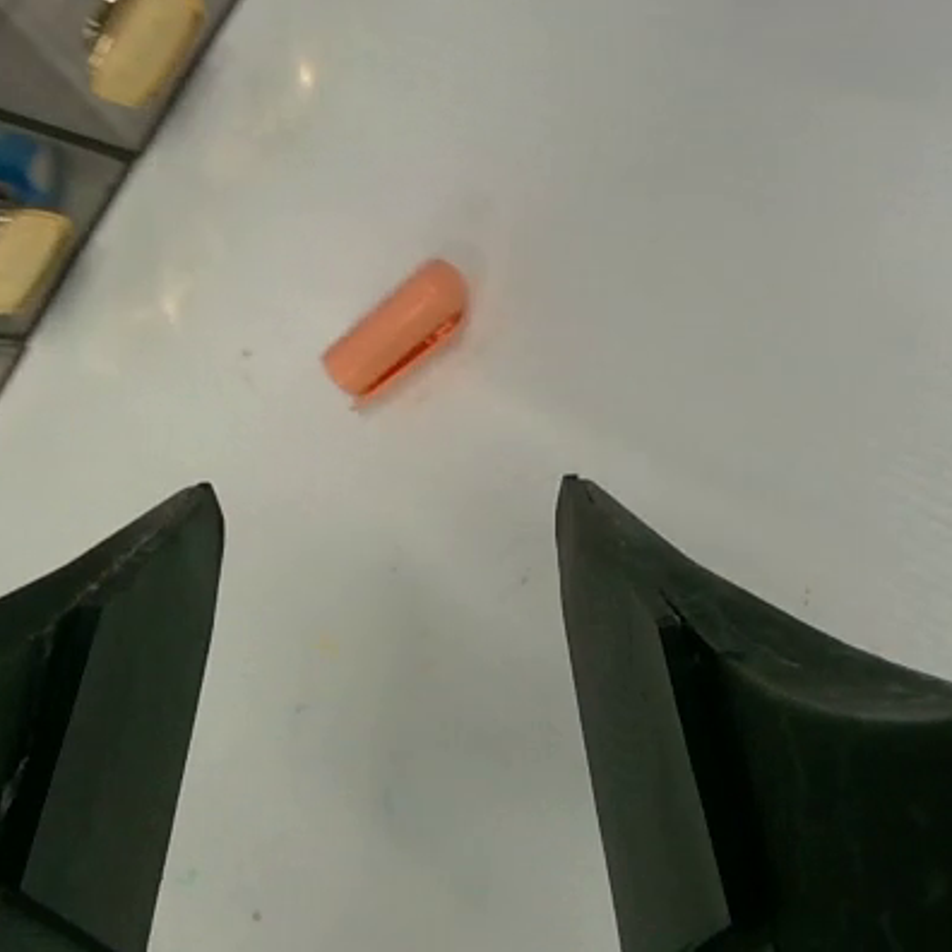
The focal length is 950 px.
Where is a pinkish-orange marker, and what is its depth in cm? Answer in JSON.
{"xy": [419, 320], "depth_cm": 24.1}
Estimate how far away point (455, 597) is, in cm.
25.3
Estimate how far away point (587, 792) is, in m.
0.23
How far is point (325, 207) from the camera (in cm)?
27.6
